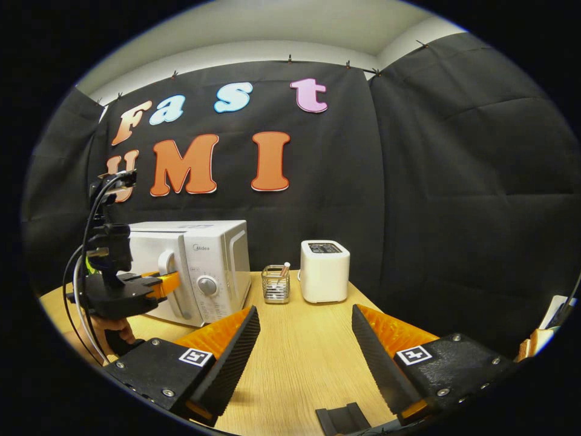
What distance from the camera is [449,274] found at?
48.1 cm

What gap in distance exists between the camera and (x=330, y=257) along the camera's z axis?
458 mm

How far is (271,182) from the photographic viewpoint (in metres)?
0.793

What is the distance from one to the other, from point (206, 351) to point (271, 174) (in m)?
0.772

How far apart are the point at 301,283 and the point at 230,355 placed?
1.663 feet

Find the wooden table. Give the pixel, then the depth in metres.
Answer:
[302, 363], 0.250 metres

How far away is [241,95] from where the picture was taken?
2.434ft

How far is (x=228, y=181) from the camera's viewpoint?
30.46 inches

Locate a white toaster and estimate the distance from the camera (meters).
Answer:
(325, 270), 0.461 meters

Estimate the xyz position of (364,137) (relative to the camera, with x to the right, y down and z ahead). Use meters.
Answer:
(0.353, -0.451, 0.814)

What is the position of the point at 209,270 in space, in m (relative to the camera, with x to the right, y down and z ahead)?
(-0.161, 0.116, 0.341)

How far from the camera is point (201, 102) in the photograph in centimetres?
72.4

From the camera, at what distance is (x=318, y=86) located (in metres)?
0.775

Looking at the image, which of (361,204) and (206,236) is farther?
(361,204)

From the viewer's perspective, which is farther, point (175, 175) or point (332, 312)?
point (175, 175)

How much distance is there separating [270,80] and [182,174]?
68.7 cm

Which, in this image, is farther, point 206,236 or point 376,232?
point 376,232

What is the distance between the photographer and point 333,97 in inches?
31.09

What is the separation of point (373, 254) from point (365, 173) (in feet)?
1.420

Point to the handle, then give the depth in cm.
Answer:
[168, 266], 29.7 cm
